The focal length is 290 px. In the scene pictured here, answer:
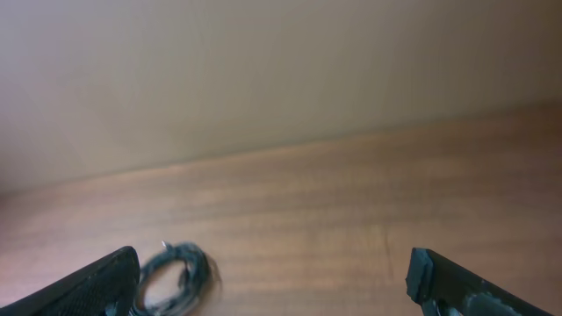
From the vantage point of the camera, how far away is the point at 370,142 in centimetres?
62.5

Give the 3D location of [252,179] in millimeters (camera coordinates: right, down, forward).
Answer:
(-55, 47, 611)

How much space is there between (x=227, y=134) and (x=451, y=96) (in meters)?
0.517

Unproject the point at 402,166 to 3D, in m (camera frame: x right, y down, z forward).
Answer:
(0.233, 0.016, 0.531)

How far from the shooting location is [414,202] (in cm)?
44.7

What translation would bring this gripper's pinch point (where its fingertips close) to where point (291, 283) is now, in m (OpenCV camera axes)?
(0.017, 0.133, 0.281)

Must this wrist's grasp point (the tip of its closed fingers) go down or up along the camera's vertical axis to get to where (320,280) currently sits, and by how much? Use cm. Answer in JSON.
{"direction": "down", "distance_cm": 12.5}

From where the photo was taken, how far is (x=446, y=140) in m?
0.568

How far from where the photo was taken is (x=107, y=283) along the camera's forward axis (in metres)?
0.077

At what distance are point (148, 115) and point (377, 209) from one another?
0.572m

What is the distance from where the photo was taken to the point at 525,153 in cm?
48.3

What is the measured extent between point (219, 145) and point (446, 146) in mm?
510

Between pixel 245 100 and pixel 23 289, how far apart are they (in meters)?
0.540

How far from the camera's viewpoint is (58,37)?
2.032 ft

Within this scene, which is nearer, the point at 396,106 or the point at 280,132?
the point at 396,106

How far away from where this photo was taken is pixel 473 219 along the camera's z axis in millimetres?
395

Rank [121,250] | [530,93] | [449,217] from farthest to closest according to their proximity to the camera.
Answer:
[530,93], [449,217], [121,250]

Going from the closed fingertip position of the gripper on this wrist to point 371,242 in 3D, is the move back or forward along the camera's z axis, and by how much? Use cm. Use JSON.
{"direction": "forward", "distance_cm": 30.7}

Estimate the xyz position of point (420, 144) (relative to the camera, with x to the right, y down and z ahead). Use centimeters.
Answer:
(28.8, -2.7, 57.5)

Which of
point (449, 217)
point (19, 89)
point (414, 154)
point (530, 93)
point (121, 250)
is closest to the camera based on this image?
point (121, 250)

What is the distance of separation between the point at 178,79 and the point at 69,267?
0.429m

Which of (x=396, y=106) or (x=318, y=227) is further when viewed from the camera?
(x=396, y=106)

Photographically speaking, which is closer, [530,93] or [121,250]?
[121,250]

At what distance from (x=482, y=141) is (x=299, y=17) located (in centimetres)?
42.6

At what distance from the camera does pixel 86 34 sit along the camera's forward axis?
24.10 inches

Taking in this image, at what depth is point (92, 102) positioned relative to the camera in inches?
27.48

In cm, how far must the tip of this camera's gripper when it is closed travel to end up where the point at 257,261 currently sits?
34.9
